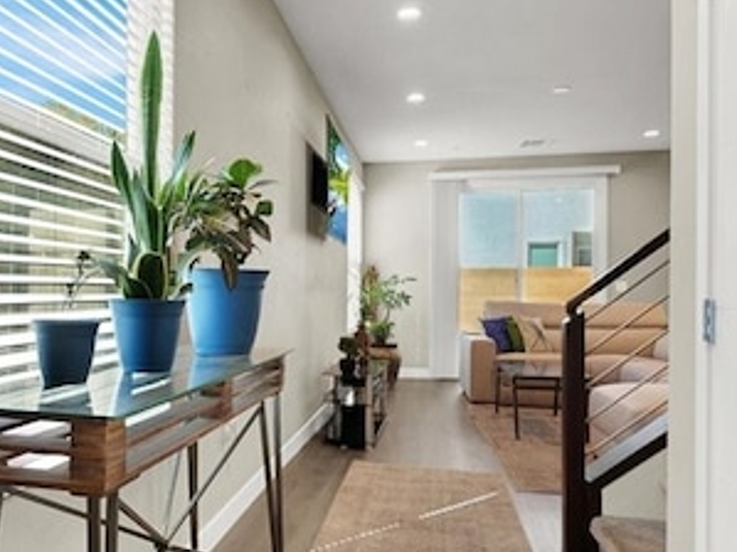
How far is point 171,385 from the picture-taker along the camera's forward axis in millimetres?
1380

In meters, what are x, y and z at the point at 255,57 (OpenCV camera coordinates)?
(-0.60, -1.12, 3.36)

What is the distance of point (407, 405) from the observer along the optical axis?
6.58m

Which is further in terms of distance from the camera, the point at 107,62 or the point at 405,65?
the point at 405,65

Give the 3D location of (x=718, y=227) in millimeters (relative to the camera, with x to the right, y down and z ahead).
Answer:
(757, -109, 1601)

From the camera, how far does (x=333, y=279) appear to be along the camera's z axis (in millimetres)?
5903

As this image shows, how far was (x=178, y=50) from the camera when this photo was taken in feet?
7.68

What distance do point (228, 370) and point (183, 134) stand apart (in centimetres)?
109

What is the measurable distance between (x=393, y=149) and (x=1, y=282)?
6812mm

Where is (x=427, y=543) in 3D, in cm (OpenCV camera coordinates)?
(23, 116, 298)

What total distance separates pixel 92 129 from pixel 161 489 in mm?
1223

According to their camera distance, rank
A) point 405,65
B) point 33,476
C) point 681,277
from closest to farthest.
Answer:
point 33,476 < point 681,277 < point 405,65

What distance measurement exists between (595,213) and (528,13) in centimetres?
488

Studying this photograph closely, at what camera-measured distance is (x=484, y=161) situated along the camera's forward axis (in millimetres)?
8595

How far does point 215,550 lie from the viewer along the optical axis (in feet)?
8.97

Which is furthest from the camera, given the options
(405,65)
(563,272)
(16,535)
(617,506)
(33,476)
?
(563,272)

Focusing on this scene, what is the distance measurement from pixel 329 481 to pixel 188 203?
263 centimetres

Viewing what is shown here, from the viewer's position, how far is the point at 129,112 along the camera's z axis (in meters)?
2.05

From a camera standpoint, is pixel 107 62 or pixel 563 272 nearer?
pixel 107 62

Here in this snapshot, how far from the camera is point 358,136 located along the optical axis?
7239mm

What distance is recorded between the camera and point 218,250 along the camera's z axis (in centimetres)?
167

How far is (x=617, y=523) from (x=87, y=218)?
2294mm

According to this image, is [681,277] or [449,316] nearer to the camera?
[681,277]
